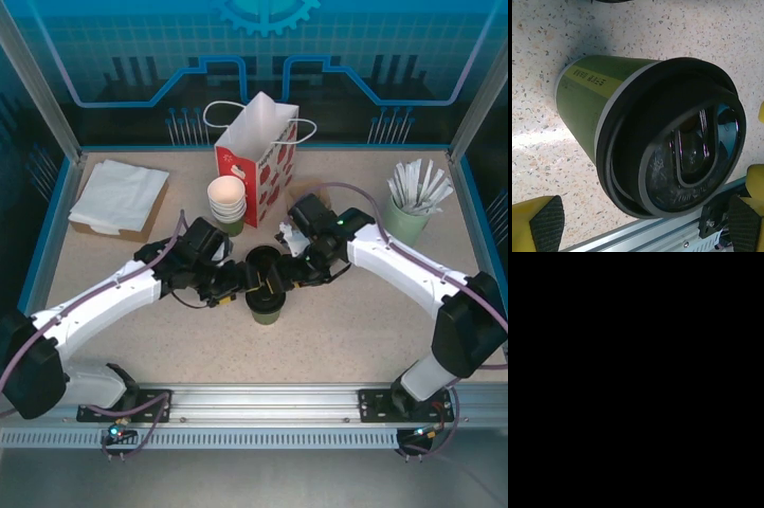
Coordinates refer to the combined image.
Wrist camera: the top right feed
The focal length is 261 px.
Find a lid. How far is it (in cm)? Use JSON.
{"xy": [672, 148], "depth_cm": 11.7}
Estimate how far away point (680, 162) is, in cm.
12.5
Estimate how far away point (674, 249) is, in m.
0.386
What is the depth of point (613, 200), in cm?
12.2
